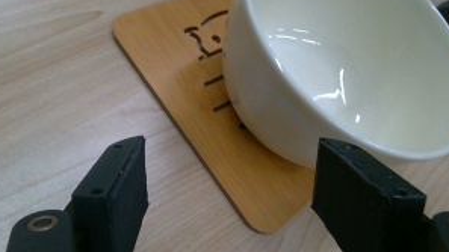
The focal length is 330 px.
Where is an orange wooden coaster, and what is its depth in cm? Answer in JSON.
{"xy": [170, 33], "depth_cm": 18.6}
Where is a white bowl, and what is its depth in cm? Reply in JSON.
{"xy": [345, 68], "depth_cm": 19.7}
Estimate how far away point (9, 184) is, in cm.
13.1
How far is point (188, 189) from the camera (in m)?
0.16
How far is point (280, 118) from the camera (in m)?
0.14
